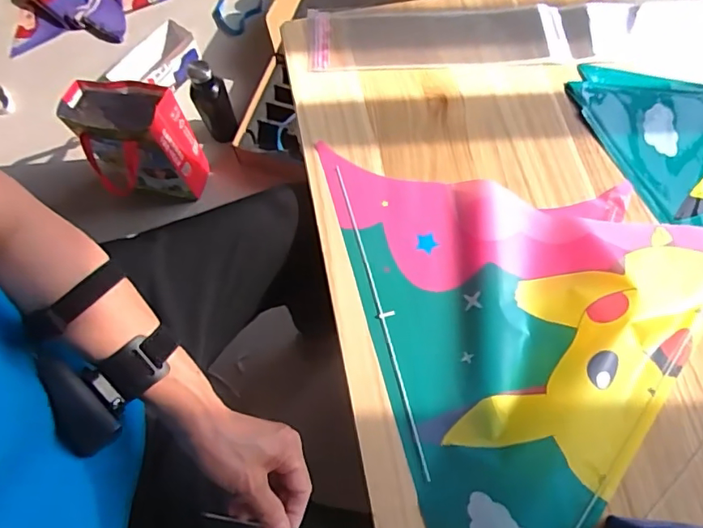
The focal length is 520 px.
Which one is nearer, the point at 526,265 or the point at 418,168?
the point at 526,265

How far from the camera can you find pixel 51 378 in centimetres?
37.6

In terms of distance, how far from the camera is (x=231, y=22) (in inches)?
54.32

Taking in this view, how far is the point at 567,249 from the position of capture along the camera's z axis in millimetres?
556

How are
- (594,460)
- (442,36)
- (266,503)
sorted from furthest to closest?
(442,36), (594,460), (266,503)

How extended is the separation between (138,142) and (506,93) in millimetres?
665

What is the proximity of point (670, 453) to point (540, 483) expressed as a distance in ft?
0.46

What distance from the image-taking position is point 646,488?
0.50 metres

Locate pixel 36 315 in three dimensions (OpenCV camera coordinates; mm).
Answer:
(-224, 37, 371)

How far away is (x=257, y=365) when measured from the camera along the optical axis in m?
1.06

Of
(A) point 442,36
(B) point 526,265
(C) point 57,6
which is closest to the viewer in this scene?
(B) point 526,265

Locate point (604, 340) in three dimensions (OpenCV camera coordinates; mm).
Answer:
(244, 74, 502)

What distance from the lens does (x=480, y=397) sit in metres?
0.52

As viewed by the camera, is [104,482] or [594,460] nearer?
[104,482]

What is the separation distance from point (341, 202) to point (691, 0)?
1.801 ft

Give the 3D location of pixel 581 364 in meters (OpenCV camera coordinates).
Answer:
(0.222, 0.097, 0.502)

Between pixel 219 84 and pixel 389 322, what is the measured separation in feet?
2.52

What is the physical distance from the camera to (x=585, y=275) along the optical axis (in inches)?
21.24

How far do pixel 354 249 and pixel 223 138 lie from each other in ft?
2.36

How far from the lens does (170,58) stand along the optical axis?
4.011 feet

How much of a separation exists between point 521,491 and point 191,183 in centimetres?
90.1

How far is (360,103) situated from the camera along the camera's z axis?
65.7cm
